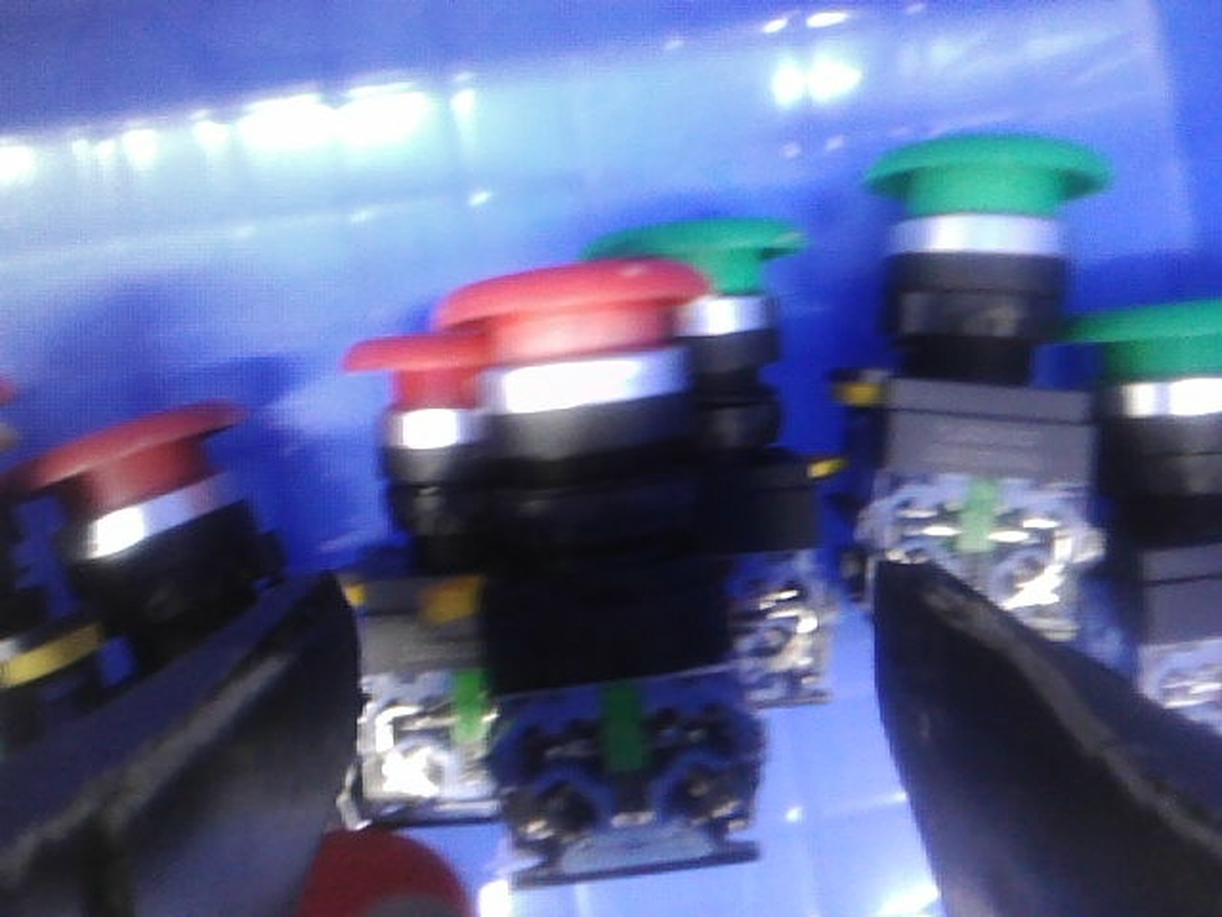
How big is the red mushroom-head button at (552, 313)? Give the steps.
True size ≈ 3.5 cm
Opposite edges: (444, 327), (702, 295)
Size in the image = √((702 − 444)² + (327 − 295)²) = 260 px
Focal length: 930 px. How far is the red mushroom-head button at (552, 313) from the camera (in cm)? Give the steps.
Depth = focal length × true size / size in the image = 930 × 3.5 / 260 = 12.5 cm
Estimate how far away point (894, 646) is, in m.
0.105
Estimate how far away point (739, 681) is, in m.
0.126
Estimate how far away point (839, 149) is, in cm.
17.7
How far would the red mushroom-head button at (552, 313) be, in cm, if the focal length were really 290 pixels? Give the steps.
Depth = focal length × true size / size in the image = 290 × 3.5 / 260 = 3.9 cm
